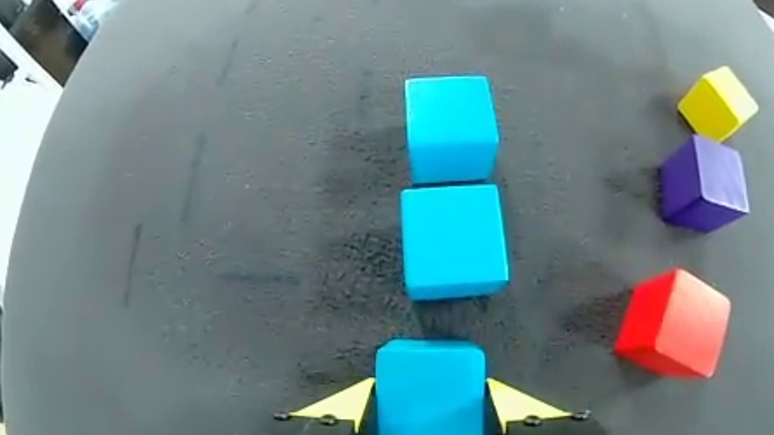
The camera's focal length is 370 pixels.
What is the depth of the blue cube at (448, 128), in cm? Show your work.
Actual span ≈ 3.0 cm
Edges: (407, 131), (497, 126)
Apparent span = √((497 - 407)² + (131 - 126)²) = 90 px
Distance = focal length × actual span / apparent span = 370 × 3.0 / 90 = 12.3 cm
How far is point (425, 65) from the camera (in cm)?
16.2
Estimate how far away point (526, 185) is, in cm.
14.4
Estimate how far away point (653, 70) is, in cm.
16.5
